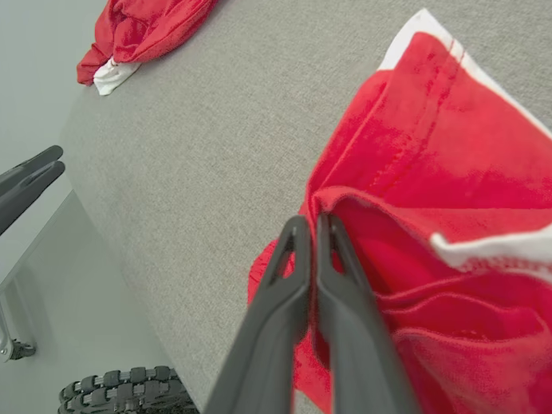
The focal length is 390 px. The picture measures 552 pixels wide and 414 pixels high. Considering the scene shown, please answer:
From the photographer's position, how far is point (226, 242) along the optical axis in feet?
0.934

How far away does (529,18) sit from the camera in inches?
8.13

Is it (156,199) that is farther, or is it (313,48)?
(156,199)

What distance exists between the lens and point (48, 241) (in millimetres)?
1038

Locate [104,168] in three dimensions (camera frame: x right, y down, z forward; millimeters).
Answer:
(-188, -43, 444)

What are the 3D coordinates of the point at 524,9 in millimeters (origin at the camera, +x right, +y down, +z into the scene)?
(142, -113, 211)

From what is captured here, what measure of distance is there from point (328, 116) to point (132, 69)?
301 mm

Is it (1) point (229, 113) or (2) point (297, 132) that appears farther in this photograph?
(1) point (229, 113)

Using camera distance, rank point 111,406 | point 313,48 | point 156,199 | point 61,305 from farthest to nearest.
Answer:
point 61,305, point 111,406, point 156,199, point 313,48

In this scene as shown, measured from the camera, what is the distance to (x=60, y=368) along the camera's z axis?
84.5 centimetres

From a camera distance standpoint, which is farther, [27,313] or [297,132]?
[27,313]

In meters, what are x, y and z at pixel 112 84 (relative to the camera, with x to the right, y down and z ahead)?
(-0.196, -0.148, 0.480)

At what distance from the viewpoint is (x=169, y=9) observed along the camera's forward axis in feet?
1.372

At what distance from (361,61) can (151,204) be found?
0.218 metres

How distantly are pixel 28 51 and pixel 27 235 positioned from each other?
0.483m

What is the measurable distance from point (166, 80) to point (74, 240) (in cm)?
69.0

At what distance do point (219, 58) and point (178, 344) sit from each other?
0.251 meters

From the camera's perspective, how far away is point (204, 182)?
0.321 metres

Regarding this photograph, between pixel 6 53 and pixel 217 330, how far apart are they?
0.734 metres

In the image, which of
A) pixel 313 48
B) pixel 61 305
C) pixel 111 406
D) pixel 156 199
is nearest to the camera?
pixel 313 48

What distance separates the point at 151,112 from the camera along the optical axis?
41.0cm

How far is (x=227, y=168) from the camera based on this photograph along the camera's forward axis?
1.012ft

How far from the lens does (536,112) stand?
18.5 centimetres
